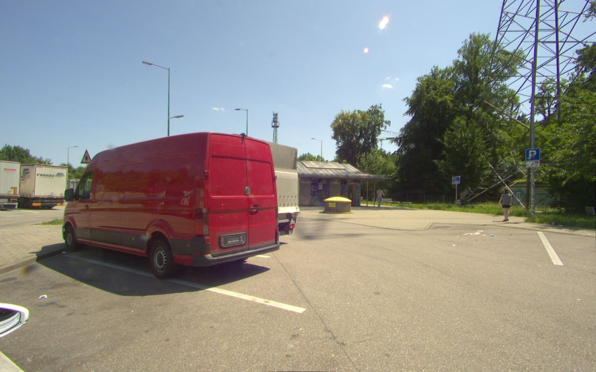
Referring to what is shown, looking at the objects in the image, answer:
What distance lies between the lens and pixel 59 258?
23.6ft

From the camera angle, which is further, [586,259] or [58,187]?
[58,187]

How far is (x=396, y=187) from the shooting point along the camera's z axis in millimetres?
60077

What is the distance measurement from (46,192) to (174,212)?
3064 centimetres

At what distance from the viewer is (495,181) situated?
142 feet

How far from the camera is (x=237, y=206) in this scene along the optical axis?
5.32m

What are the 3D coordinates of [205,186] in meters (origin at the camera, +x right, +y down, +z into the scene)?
(-1.49, -0.08, 4.89)

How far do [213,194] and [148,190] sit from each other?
169 centimetres

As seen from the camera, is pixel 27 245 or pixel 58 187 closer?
pixel 27 245

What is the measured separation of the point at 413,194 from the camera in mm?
55427

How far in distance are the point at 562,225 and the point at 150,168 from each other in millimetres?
16975

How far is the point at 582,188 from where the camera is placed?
24.6m

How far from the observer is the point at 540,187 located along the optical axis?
1249 inches

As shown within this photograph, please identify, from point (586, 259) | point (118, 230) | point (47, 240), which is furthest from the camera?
point (47, 240)

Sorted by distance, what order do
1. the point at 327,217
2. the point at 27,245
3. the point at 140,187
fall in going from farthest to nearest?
the point at 327,217 > the point at 27,245 > the point at 140,187

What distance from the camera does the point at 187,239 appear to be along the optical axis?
5.00 meters

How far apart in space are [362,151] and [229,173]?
61.1 metres

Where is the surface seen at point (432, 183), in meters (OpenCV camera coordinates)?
(21.09, -1.19, 47.93)

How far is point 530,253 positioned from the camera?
775 cm

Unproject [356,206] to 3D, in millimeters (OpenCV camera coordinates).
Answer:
(5453, 1361, 28648)

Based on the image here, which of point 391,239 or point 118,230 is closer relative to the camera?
point 118,230

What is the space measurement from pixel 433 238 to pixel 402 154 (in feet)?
154

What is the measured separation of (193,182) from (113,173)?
9.59 ft
